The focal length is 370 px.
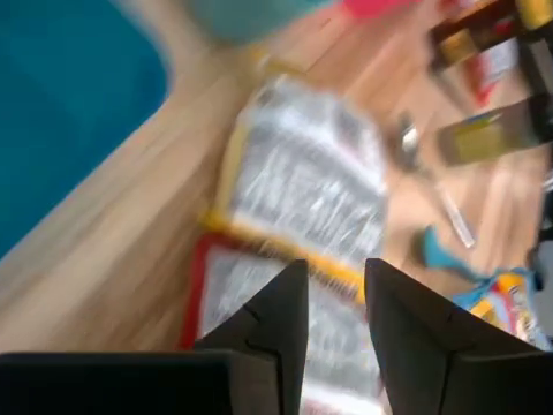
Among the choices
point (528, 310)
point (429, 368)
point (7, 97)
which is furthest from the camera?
point (528, 310)

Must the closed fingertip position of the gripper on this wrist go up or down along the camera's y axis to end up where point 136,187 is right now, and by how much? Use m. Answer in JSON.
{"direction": "up", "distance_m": 0.030}

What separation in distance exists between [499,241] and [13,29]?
0.47 meters

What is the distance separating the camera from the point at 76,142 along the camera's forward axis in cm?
17.0

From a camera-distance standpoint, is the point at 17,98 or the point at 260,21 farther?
the point at 260,21

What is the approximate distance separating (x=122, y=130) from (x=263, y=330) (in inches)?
5.86

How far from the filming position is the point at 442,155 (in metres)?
0.37

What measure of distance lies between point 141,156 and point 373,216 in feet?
0.47

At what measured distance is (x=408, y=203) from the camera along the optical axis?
32.1 centimetres

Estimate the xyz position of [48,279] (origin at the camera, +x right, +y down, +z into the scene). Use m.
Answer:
(-0.090, 0.029, 0.156)

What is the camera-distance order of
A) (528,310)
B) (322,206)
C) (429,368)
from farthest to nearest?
(528,310)
(322,206)
(429,368)

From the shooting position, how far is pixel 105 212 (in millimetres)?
173

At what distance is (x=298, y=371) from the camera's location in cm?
7.9

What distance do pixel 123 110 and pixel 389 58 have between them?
254 mm

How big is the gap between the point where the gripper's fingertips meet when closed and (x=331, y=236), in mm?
109

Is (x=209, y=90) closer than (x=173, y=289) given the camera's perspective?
No

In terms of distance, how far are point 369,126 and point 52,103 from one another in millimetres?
173

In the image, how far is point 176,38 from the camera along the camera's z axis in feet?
0.69

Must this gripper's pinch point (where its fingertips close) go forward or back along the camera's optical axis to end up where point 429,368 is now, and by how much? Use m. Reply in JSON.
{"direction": "back", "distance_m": 0.045}

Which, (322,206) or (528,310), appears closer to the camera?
(322,206)

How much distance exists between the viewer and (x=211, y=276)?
169 mm

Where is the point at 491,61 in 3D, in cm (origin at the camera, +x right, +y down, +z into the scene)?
(26.5, -18.0, 43.9)

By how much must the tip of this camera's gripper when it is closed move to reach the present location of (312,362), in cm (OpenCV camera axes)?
(-0.2, 5.3, 6.7)

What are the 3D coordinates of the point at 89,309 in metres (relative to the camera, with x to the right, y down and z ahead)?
(-0.078, 0.043, 0.162)

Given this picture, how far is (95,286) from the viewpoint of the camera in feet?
0.54

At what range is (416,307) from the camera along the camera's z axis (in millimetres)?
72

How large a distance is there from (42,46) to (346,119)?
15.1 cm
